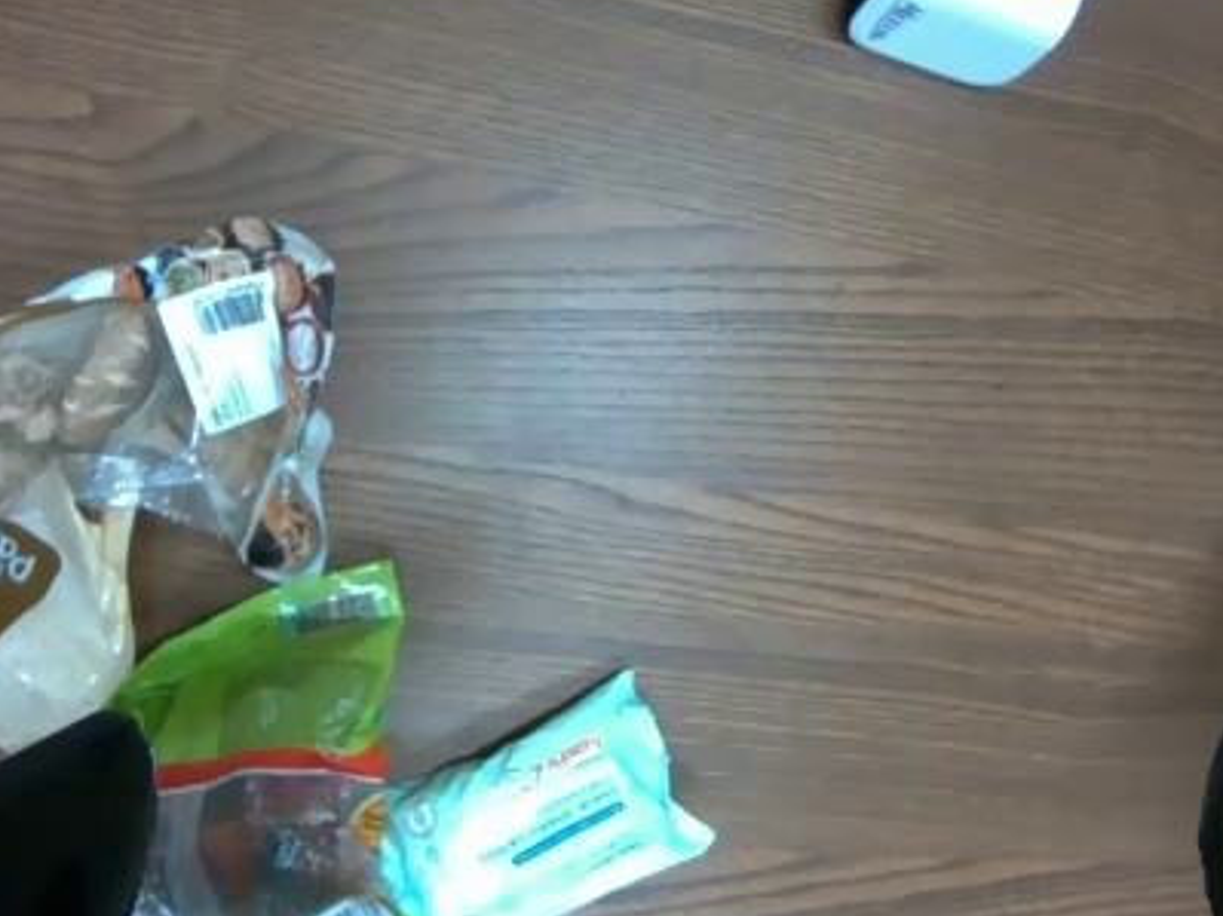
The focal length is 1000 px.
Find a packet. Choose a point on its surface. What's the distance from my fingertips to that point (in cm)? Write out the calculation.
Where the fingertips would meet: at (653, 771), depth ≈ 9.5 cm
Packet: at (531, 828), depth ≈ 40.0 cm
Ahead = object depth - fingertip depth = 40.0 - 9.5 = 30.5 cm
Right of the fingertips ≈ -5.2 cm
Down from the fingertips ≈ 13.1 cm
Total distance = √(ahead² + right² + down²) = √(30.5² + (-5.2)² + 13.1²) = 33.6 cm
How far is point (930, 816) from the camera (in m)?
0.48
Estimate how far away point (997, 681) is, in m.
0.49
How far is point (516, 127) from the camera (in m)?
0.43
